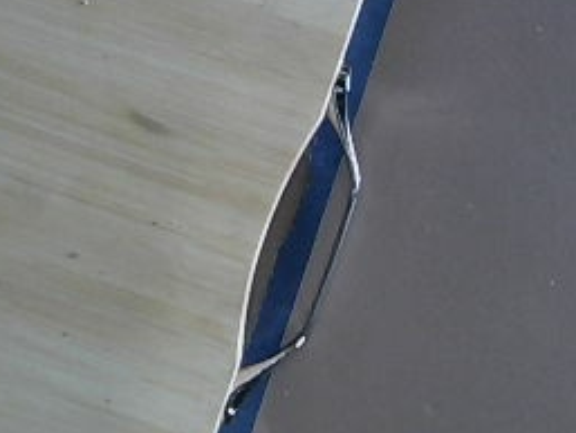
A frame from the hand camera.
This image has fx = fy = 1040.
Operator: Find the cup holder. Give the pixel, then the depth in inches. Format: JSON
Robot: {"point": null, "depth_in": null}
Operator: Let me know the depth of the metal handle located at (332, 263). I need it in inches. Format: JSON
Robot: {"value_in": 13.1}
